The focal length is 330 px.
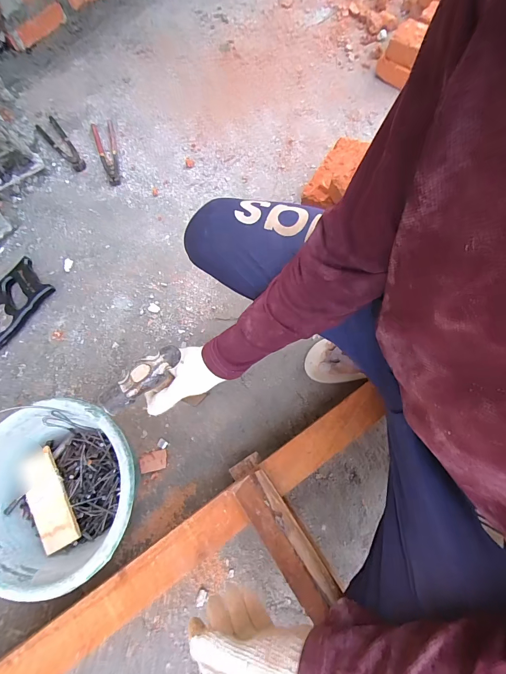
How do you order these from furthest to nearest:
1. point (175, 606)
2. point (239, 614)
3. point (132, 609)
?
1. point (175, 606)
2. point (132, 609)
3. point (239, 614)

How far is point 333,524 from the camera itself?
59.4cm

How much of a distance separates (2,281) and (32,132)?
0.410 meters

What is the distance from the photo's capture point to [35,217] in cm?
82.4

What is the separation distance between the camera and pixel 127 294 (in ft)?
2.490

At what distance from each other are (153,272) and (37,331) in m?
0.288

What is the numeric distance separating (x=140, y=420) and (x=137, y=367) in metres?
0.315

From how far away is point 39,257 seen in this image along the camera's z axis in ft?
2.597

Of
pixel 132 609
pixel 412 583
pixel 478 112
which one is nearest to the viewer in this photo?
pixel 478 112

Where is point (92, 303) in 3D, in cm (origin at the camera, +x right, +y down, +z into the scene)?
(-37.0, -7.6, 75.4)

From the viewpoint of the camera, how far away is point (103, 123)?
91.2 centimetres

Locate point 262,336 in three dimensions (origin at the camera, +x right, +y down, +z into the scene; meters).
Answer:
(0.012, -0.001, 0.415)

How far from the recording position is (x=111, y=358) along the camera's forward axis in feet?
2.340

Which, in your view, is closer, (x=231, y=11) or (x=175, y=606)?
(x=175, y=606)

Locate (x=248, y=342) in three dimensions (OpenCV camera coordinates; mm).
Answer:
(-6, 7, 422)

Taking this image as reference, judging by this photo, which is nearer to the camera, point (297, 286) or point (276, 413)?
point (297, 286)

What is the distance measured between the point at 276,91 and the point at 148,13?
1.867 feet

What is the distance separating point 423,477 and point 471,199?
0.306 metres

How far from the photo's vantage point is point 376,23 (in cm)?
99.2

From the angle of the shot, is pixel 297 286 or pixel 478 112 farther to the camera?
pixel 297 286

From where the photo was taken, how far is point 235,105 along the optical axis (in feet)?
2.985

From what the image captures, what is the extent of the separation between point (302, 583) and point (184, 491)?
0.271 metres

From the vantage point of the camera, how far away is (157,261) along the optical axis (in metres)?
0.784
